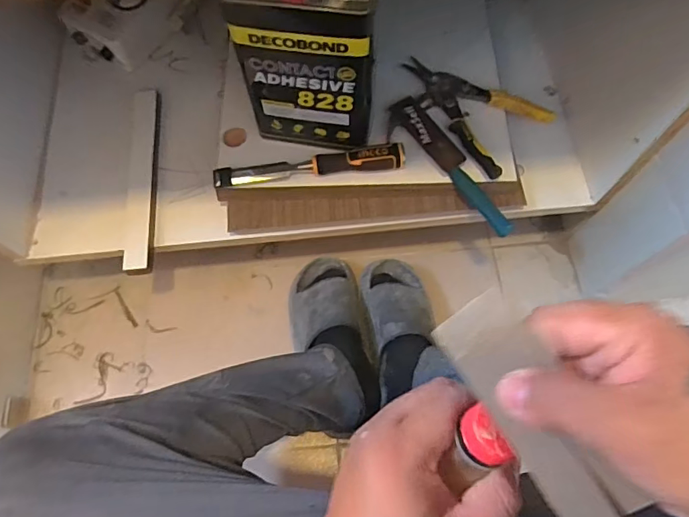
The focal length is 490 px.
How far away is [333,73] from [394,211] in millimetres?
219

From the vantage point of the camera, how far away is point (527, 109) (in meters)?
0.73

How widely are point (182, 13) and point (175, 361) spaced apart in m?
0.59

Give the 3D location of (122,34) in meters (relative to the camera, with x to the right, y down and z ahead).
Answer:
(-0.364, -0.367, 0.805)

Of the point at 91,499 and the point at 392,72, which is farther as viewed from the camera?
the point at 392,72

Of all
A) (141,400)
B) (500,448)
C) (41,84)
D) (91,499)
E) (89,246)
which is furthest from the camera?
(41,84)

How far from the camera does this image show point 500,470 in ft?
0.85

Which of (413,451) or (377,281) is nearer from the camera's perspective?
(413,451)

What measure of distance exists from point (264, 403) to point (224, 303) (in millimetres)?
296

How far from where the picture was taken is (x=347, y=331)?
0.74 metres

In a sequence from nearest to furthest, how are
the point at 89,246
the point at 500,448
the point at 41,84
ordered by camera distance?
the point at 500,448, the point at 89,246, the point at 41,84

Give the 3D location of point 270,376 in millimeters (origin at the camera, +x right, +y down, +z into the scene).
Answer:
(-97, 154, 643)

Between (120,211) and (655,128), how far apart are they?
0.73 metres

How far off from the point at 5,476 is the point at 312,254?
1.762ft

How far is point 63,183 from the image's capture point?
0.78m

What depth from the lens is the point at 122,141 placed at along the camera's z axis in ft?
2.53

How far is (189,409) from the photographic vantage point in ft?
1.70

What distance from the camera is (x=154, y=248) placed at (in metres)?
0.74

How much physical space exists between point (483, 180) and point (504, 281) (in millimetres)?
241

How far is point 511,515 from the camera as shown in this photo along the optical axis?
0.25 metres

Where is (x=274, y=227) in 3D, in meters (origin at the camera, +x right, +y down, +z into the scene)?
(-0.103, -0.046, 0.722)

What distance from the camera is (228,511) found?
40.0 centimetres

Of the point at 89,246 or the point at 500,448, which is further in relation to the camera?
the point at 89,246
